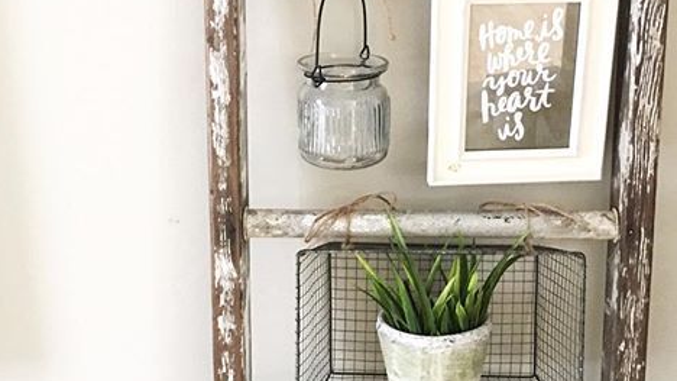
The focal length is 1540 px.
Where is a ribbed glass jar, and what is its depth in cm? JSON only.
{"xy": [343, 112], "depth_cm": 177.1}
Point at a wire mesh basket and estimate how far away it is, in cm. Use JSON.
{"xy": [511, 367], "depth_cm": 196.1}
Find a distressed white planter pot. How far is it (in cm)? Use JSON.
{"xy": [433, 370], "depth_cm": 176.9}
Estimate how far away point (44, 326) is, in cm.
193.6
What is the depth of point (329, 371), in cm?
193.9
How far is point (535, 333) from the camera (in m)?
1.949
